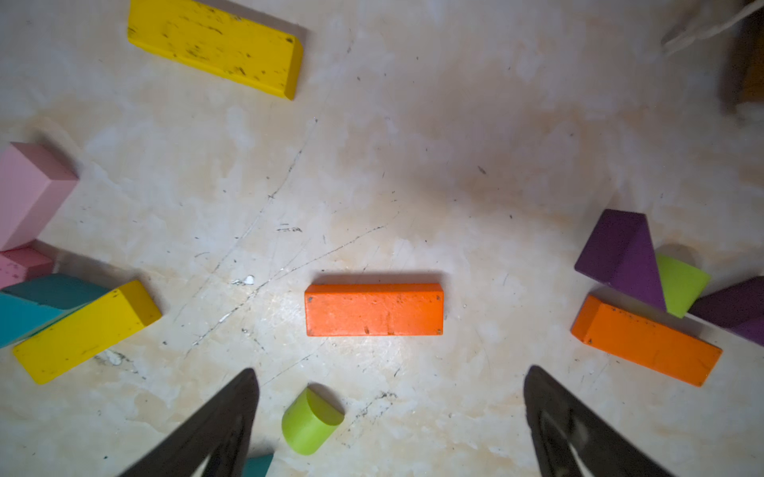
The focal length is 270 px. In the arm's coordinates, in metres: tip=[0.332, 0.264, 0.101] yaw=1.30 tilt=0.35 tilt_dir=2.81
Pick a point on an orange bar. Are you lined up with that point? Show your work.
Orange bar: at (346, 310)
Going straight down, the gripper lands at: (381, 304)
Offset right in the image ≈ -0.023 m
Offset up in the image ≈ -0.003 m
Image right, in the arm's axes = (cos(yaw), sin(yaw)) = (cos(1.30), sin(1.30)) = (0.267, 0.964)
Image up, in the arm's axes = (-sin(yaw), cos(yaw)) = (-0.964, 0.267)
Move = offset right * image right + offset up * image up = -0.023 * (0.267, 0.964) + (-0.003) * (-0.964, 0.267) = (-0.003, -0.023) m
New position = tip + move = (0.332, 0.264) + (-0.003, -0.023) = (0.329, 0.241) m
Length of the move = sqrt((-0.003)^2 + (-0.023)^2) = 0.023 m
Lined up (within 0.02 m)? 0.023 >= 0.02, so no
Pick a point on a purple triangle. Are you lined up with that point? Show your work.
Purple triangle: at (616, 260)
Going straight down, the gripper lands at: (381, 304)
Offset right in the image ≈ 0.141 m
Offset up in the image ≈ 0.030 m
Image right, in the arm's axes = (cos(yaw), sin(yaw)) = (cos(1.30), sin(1.30)) = (0.267, 0.964)
Image up, in the arm's axes = (-sin(yaw), cos(yaw)) = (-0.964, 0.267)
Move = offset right * image right + offset up * image up = 0.141 * (0.267, 0.964) + 0.030 * (-0.964, 0.267) = (0.009, 0.144) m
New position = tip + move = (0.332, 0.264) + (0.009, 0.144) = (0.341, 0.408) m
Length of the move = sqrt(0.009^2 + 0.144^2) = 0.144 m
Lined up (within 0.02 m)? 0.144 >= 0.02, so no
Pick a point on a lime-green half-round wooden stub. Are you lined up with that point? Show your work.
Lime-green half-round wooden stub: at (311, 419)
Going straight down, the gripper lands at: (381, 304)
Offset right in the image ≈ -0.049 m
Offset up in the image ≈ -0.078 m
Image right, in the arm's axes = (cos(yaw), sin(yaw)) = (cos(1.30), sin(1.30)) = (0.267, 0.964)
Image up, in the arm's axes = (-sin(yaw), cos(yaw)) = (-0.964, 0.267)
Move = offset right * image right + offset up * image up = -0.049 * (0.267, 0.964) + (-0.078) * (-0.964, 0.267) = (0.062, -0.068) m
New position = tip + move = (0.332, 0.264) + (0.062, -0.068) = (0.394, 0.196) m
Length of the move = sqrt(0.062^2 + (-0.068)^2) = 0.092 m
Lined up (within 0.02 m)? 0.092 >= 0.02, so no
